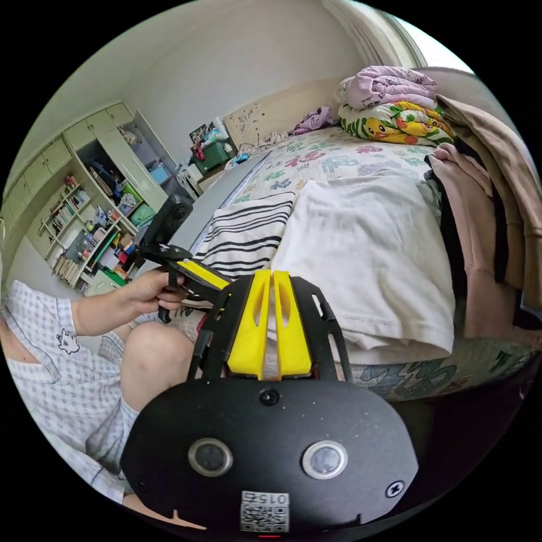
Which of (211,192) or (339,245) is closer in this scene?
(339,245)

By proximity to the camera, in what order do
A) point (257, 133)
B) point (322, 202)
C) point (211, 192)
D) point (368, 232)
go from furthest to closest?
point (257, 133) → point (211, 192) → point (322, 202) → point (368, 232)

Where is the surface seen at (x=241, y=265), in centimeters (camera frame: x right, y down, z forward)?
(-6.7, -2.5, 39.8)

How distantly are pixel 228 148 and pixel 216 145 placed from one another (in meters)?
0.230

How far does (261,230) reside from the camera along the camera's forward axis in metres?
0.455

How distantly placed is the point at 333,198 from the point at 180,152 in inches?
137.07

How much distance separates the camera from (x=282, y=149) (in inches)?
51.05

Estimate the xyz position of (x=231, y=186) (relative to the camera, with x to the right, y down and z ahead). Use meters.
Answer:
(-0.254, -0.624, 1.004)

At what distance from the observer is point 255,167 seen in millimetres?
1127

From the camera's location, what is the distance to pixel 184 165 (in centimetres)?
211.7

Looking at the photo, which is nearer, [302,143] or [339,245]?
[339,245]

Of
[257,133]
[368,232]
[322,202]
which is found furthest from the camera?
[257,133]

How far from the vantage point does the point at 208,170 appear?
2329mm

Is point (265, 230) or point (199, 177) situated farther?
point (199, 177)

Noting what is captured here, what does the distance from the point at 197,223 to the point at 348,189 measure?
2.408 feet

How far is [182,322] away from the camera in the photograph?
1.379 feet

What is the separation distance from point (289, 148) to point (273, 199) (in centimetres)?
114.4

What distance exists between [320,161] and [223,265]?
0.746 m

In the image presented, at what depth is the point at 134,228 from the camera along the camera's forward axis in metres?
2.179

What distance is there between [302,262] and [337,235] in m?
0.101

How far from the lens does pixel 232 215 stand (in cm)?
59.1

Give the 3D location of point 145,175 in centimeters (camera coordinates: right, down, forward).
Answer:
(-243.5, -197.3, 221.6)

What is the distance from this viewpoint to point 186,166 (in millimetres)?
2129
